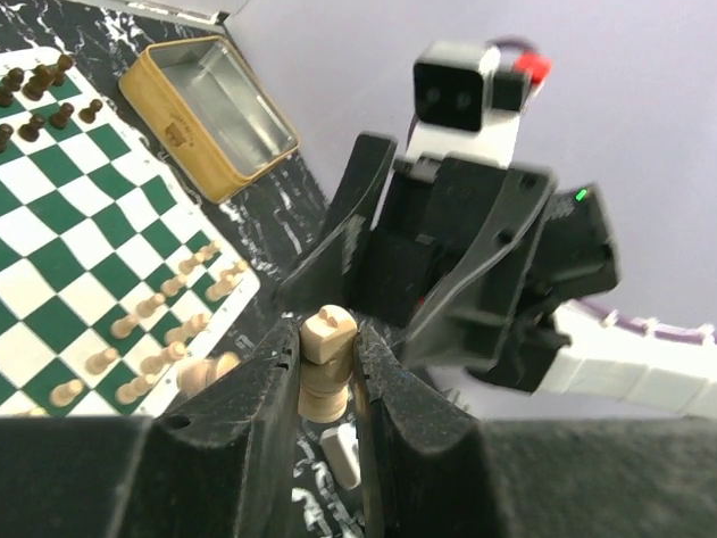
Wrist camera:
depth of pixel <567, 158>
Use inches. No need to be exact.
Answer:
~27in
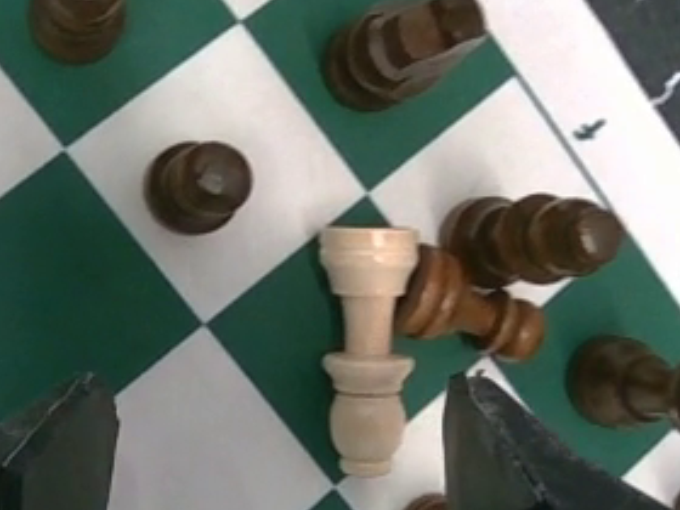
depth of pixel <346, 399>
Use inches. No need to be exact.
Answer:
~7in
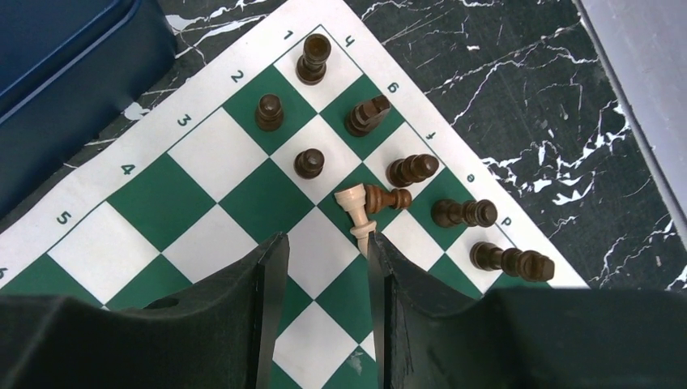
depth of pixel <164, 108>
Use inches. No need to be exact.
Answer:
~7in
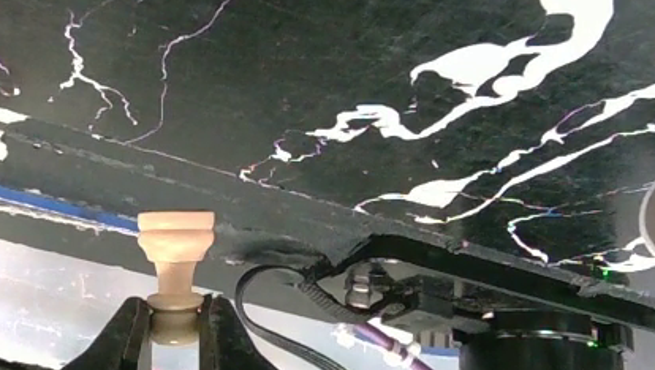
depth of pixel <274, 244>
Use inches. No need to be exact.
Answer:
~10in
